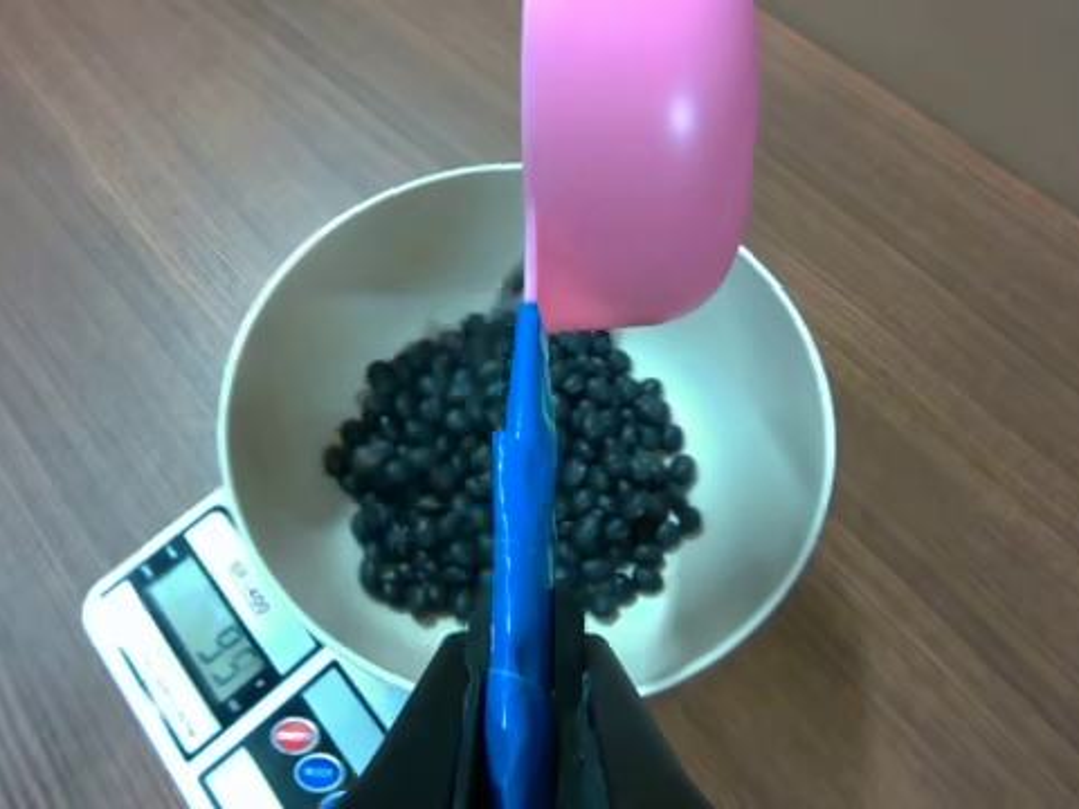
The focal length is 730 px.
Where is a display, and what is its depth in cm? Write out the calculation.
Position in the image: (219, 650)
Edge pixels: (180, 646), (231, 612)
Span in pixels = sqrt((231 - 180)**2 + (646 - 612)**2) = 61 px
Real span ~ 2.0 cm
Distance from the camera = focal length * real span / span in pixels = 730 * 2.0 / 61 = 23.9 cm
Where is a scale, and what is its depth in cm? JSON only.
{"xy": [264, 717], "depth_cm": 23.7}
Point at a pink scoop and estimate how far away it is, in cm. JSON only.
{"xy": [639, 66], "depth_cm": 10.8}
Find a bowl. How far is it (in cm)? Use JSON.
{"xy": [405, 266], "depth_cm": 25.2}
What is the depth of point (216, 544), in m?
0.261
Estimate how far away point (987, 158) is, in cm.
38.9
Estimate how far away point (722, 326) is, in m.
0.240
